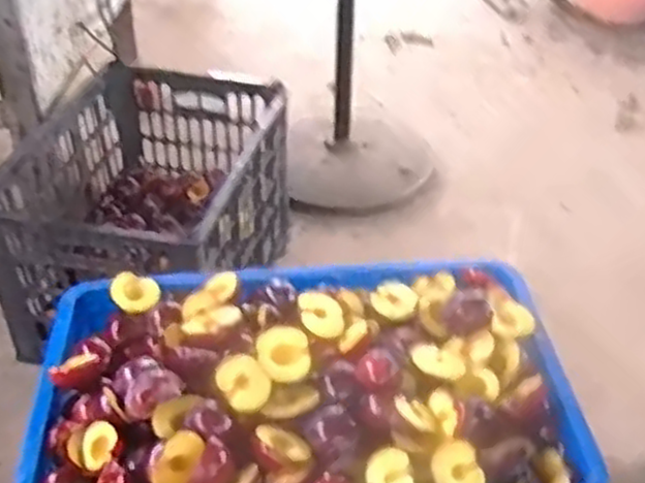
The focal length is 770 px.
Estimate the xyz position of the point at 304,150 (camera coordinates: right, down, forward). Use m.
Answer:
(-0.033, -0.184, 1.651)

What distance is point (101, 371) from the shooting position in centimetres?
79.7

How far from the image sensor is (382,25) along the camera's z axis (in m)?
2.33

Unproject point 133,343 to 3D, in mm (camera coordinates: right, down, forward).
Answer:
(-206, 115, 851)

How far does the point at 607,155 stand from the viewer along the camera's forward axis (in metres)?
1.83

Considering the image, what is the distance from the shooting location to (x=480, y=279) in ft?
3.00

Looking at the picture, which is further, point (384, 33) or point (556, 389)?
point (384, 33)

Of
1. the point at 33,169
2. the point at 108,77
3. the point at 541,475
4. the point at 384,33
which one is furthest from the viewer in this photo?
the point at 384,33

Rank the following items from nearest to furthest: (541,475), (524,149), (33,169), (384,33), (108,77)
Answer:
(541,475)
(33,169)
(108,77)
(524,149)
(384,33)

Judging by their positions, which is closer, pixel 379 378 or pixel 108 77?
pixel 379 378

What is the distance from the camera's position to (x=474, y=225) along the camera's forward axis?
153.6 centimetres

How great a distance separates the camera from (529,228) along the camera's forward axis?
5.006ft

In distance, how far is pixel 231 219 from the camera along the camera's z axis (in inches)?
47.24

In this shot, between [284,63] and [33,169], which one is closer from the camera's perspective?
[33,169]

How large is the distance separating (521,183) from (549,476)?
3.541ft

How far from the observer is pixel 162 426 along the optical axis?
0.70 metres

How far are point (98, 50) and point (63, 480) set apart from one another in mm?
1173

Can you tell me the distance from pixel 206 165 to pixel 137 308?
0.65 meters

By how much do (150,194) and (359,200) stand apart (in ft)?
1.41

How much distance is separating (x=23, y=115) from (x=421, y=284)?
2.429ft

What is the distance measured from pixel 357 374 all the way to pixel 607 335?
0.67 metres

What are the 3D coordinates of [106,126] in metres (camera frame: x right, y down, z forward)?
(-0.382, -0.198, 1.440)

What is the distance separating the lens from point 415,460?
0.70 m
